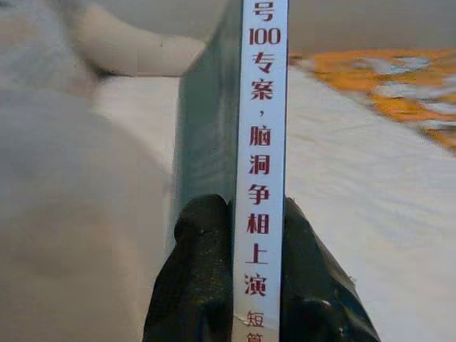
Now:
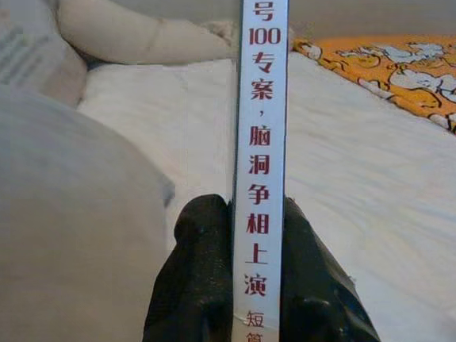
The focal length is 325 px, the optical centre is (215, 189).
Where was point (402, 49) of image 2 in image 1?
[388, 63]
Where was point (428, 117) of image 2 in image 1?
[404, 123]
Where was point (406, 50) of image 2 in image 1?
[392, 63]
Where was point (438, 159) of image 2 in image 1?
[411, 158]
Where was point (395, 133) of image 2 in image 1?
[374, 137]
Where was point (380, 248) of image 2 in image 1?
[350, 230]
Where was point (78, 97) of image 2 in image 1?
[89, 105]
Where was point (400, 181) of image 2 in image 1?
[374, 176]
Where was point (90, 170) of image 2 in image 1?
[109, 154]
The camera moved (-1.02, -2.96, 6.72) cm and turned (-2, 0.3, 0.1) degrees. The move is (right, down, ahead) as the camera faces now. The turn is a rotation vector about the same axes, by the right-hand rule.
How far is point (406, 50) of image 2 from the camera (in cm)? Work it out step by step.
Match in image 1: (392, 63)
Lens distortion: small
With the camera's turn undone = (392, 63) rotated by (2, -0.3, -0.1) degrees = (392, 50)
Parallax in x = 392 - 406 = -14 px
Pixels from centre = 392 - 215 = 177 px
Depth = (focal length * move right - pixels from centre * move ahead) / parallax = (325 * (-1.02) - 177 * 6.72) / (-14) = (-331.5 - 1189.44) / (-14) = -1520.94 / (-14) = 108.6 cm
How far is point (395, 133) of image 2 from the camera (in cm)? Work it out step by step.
Match in image 1: (374, 137)
Lens distortion: small
With the camera's turn undone = (374, 137) rotated by (2, -0.3, -0.1) degrees = (373, 125)
Parallax in x = 373 - 395 = -22 px
Pixels from centre = 373 - 215 = 158 px
Depth = (focal length * move right - pixels from centre * move ahead) / parallax = (325 * (-1.02) - 158 * 6.72) / (-22) = (-331.5 - 1061.76) / (-22) = -1393.26 / (-22) = 63.3 cm
